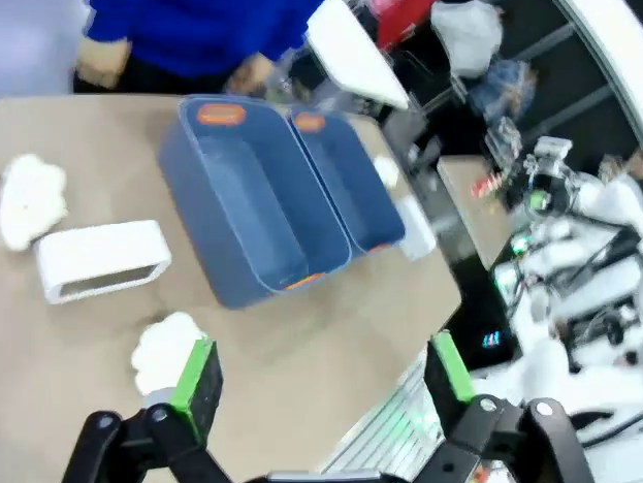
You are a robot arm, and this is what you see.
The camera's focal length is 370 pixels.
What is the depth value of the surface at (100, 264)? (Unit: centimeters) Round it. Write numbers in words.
thirty centimetres
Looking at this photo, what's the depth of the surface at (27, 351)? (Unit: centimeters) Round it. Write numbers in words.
twenty-seven centimetres
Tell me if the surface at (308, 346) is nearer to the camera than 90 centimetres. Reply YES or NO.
YES
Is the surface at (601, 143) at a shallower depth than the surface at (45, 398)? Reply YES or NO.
NO
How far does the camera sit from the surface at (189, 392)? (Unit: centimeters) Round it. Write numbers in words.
eleven centimetres
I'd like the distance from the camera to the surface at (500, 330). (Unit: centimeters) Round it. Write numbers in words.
two hundred forty-four centimetres
